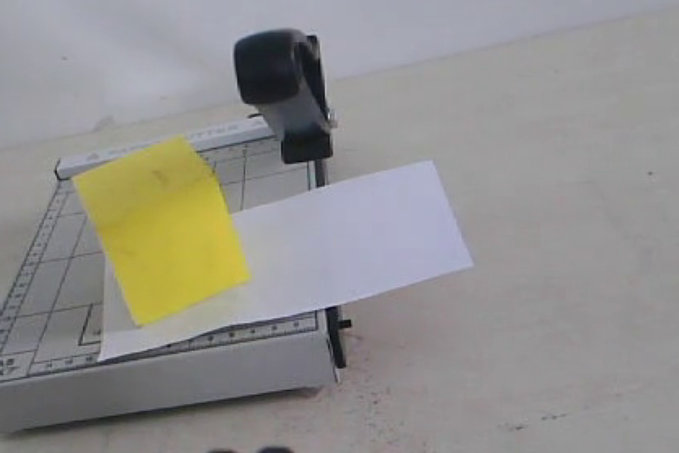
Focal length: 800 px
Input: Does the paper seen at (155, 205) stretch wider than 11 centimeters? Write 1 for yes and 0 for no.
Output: 0
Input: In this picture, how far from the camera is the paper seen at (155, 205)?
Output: That's 361 millimeters.
